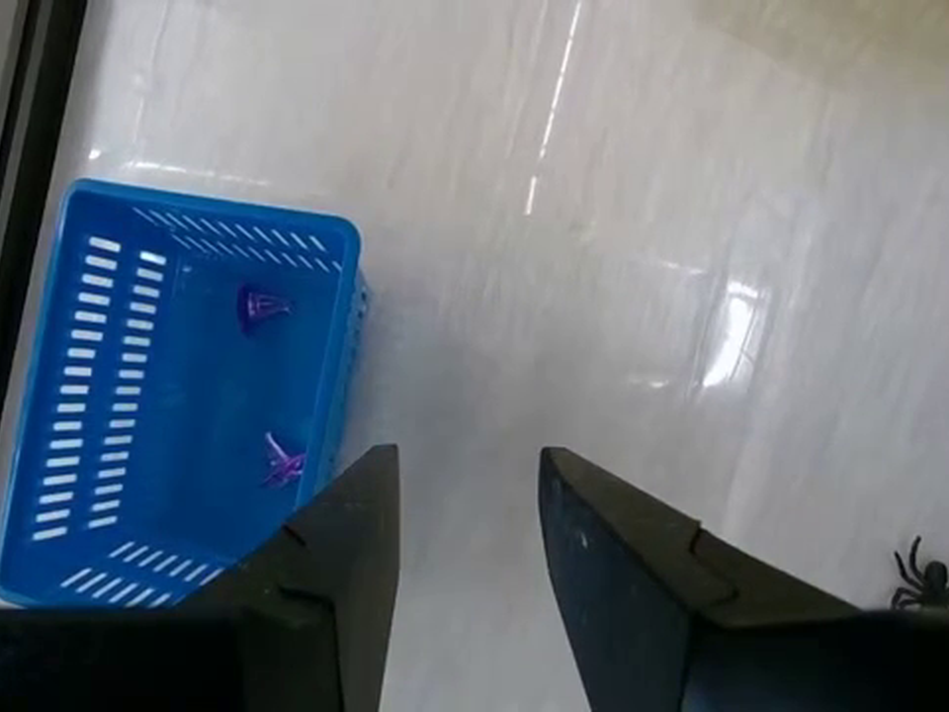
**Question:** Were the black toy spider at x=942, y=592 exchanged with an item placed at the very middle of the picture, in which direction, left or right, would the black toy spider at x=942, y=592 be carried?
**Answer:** left

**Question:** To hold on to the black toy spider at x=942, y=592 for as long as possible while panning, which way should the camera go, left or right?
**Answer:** right

